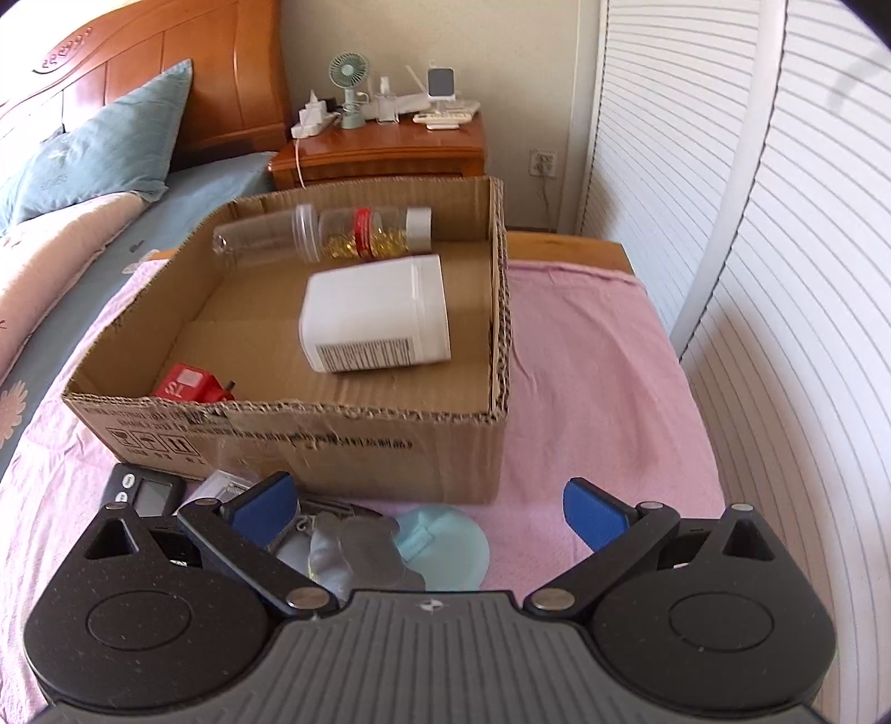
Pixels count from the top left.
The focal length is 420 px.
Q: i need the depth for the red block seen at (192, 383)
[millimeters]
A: 220 millimeters
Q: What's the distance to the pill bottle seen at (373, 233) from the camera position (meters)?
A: 0.312 meters
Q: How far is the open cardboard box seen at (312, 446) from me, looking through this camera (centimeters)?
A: 17.1 centimeters
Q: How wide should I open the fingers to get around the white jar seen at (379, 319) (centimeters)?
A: 8.3 centimeters
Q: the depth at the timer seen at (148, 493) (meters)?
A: 0.208 meters
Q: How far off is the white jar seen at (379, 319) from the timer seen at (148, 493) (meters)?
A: 0.181 meters
